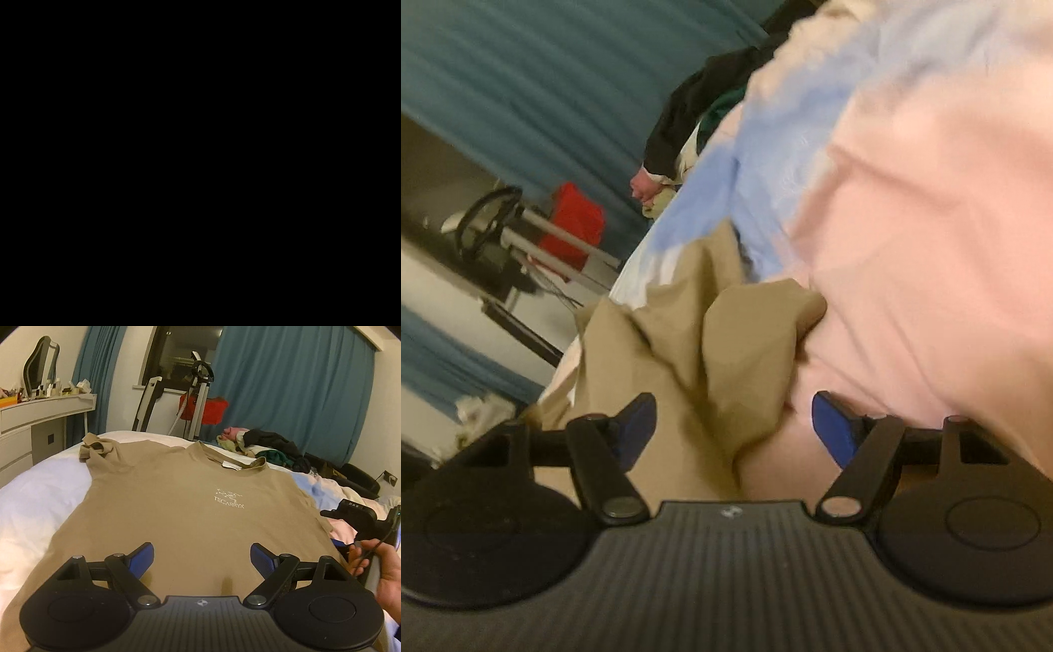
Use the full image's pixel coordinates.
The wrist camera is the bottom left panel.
depth of the garment steamer stand @ column 200, row 401
In metres, please. -> 1.14 meters.
Please verify whether the lens is less than 0.9 meters from point column 248, row 404. Return a boolean. -> False
Please give distance of point column 284, row 370 from the garment steamer stand @ column 200, row 401. In metres, please. -> 0.98 meters.
Which object, point column 129, row 352 or point column 193, row 397, has more distance to the camera? -> Point column 129, row 352.
What depth would a depth sensor at the camera report for point column 230, row 359 (metres)? -> 1.36 meters.
